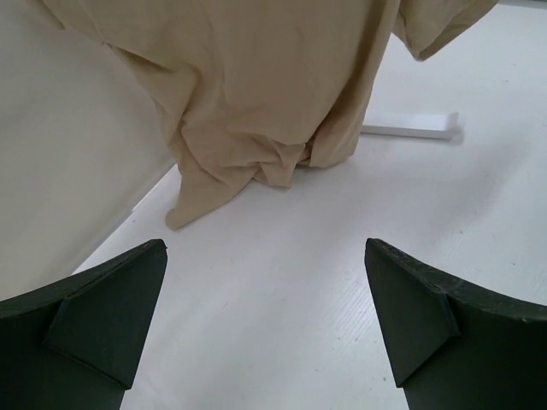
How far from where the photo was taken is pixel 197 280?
487 millimetres

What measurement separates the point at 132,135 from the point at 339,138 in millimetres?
355

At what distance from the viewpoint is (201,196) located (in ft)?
1.769

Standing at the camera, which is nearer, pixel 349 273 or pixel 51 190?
pixel 349 273

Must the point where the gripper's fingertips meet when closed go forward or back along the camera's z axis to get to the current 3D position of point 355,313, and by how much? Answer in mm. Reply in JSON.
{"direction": "forward", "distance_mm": 248}

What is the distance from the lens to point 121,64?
50.5 centimetres

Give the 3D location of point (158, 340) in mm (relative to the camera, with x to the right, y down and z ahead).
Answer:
(-161, 179, 456)

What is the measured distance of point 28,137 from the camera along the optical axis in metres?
0.463

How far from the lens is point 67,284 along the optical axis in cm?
9.3

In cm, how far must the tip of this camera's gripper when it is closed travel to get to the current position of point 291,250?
32.0

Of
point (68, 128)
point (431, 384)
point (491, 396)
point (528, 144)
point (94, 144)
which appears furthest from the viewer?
point (94, 144)

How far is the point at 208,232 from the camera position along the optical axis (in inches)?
20.70

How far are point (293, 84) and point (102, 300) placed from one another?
0.350 meters

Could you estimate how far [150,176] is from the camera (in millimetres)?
633

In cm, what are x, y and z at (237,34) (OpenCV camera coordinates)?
(-4.0, -18.3, 34.7)

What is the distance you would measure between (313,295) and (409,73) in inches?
16.40

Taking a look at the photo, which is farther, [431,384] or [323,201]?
[323,201]

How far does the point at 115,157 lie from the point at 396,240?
46.9cm

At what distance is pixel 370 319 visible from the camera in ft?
1.274

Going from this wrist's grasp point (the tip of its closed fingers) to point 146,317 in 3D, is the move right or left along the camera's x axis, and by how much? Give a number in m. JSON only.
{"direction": "left", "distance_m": 0.045}

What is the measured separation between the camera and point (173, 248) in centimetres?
53.1

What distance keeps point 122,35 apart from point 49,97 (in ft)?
0.612

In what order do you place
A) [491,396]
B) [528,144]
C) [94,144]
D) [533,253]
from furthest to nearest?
1. [94,144]
2. [528,144]
3. [533,253]
4. [491,396]

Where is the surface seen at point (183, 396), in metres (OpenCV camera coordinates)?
(-0.114, 0.230, 0.407)

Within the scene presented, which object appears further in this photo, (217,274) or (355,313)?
(217,274)

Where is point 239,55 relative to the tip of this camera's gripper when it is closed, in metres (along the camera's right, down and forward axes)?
(-0.034, -0.186, 0.217)

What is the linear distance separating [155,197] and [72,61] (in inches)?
9.54
